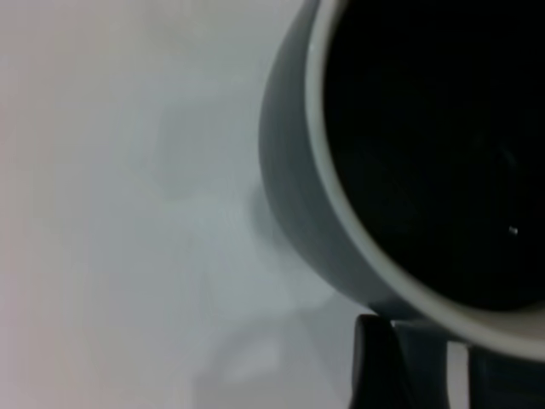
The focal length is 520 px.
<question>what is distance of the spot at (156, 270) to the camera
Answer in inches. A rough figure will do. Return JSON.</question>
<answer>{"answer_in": 7}</answer>
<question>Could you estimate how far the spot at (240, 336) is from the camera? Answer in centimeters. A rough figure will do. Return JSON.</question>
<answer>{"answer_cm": 18}</answer>
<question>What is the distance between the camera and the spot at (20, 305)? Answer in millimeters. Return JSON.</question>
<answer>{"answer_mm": 174}</answer>
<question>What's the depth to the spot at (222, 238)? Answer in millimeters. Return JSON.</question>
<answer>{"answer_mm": 177}</answer>
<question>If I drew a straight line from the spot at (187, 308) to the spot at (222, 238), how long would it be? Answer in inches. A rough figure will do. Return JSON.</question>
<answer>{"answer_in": 1}</answer>
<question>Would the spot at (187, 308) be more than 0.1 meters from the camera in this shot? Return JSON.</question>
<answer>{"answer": true}</answer>
